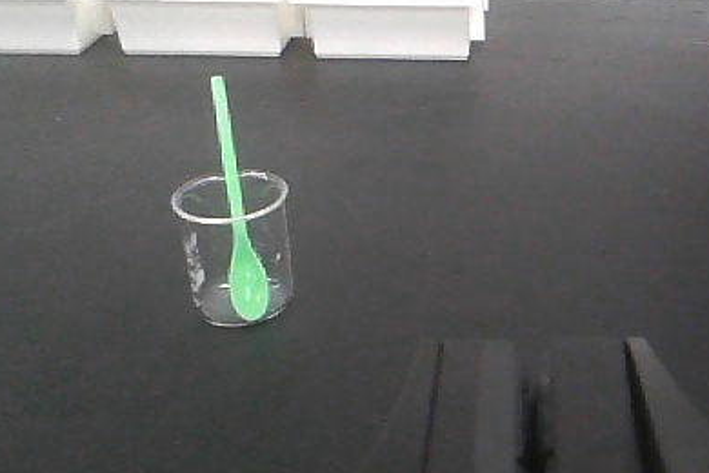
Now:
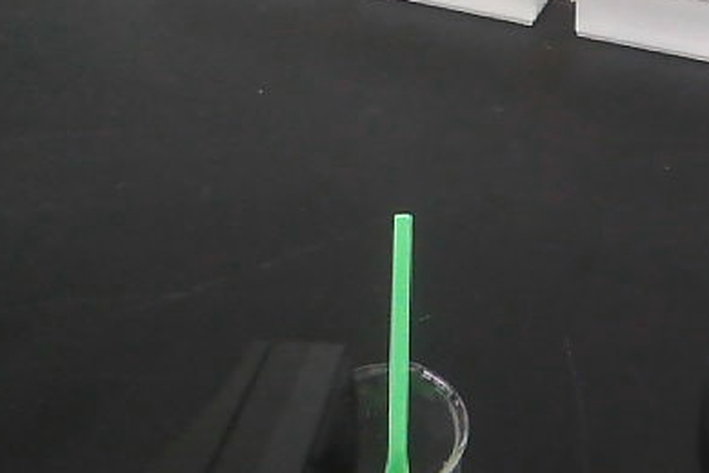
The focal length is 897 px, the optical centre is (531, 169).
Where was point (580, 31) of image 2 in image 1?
[320, 54]
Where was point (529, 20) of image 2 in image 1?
[276, 52]
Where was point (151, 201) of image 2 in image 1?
out of view
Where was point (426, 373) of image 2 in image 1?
[250, 174]
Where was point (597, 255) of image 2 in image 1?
[358, 161]
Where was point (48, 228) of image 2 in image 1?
out of view
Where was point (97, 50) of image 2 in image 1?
out of view
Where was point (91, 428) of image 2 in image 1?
out of view
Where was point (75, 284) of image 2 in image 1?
out of view
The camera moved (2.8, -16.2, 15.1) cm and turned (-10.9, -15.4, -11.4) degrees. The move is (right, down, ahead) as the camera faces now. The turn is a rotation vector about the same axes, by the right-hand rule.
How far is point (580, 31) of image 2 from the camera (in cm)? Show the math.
Same point in image 1: (320, 54)
Lens distortion: small
Without the rotation = (320, 54) rotated by (10.9, 15.4, 11.4) degrees = (605, -138)
Disparity in y = -138 - 31 = -169 px
Pixels from centre = -138 - 169 = -307 px
Depth = (focal length * move down - pixels from centre * move ahead) / disparity = (897 * (-16.2) - (-307) * 15.1) / (-169) = (-14531.4 - (-4635.7)) / (-169) = -9895.7 / (-169) = 58.6 cm
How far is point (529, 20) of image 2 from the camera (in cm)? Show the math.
Same point in image 1: (276, 52)
Lens distortion: small
Without the rotation = (276, 52) rotated by (10.9, 15.4, 11.4) degrees = (562, -146)
Disparity in y = -146 - 20 = -166 px
Pixels from centre = -146 - 169 = -315 px
Depth = (focal length * move down - pixels from centre * move ahead) / disparity = (897 * (-16.2) - (-315) * 15.1) / (-166) = (-14531.4 - (-4756.5)) / (-166) = -9774.9 / (-166) = 58.9 cm
